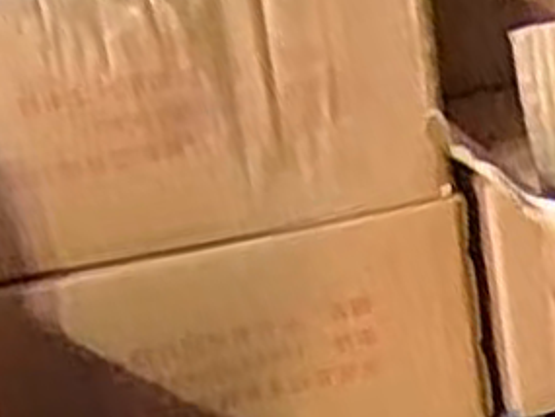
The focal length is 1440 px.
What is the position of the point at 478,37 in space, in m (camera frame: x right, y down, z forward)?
(0.148, -0.126, 1.058)

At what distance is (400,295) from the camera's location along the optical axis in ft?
2.920

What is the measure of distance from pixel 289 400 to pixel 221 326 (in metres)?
0.066

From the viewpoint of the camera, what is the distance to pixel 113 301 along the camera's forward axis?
0.857m

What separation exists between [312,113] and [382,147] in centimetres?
4.7

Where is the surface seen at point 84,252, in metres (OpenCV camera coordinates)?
(-0.110, 0.025, 0.848)

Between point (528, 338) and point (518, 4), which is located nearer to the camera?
point (528, 338)

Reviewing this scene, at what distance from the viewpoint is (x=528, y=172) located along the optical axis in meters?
0.872

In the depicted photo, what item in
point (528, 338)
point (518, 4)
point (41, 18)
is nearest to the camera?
point (41, 18)

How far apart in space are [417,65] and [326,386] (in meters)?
0.206

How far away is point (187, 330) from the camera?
867 millimetres

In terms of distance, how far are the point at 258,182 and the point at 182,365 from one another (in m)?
0.118

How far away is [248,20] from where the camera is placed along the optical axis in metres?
0.824

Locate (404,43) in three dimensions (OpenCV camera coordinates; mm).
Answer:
(74, -97, 843)

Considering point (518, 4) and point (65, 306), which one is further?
point (518, 4)

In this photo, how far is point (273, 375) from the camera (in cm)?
88.2

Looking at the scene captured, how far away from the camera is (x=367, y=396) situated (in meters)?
0.902

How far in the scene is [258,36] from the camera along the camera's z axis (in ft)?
2.718

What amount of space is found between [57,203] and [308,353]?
0.176 meters

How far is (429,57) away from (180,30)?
148 mm

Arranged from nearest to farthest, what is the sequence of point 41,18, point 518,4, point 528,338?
point 41,18 < point 528,338 < point 518,4

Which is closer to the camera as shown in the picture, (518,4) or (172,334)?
(172,334)

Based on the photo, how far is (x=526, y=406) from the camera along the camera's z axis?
2.999 ft
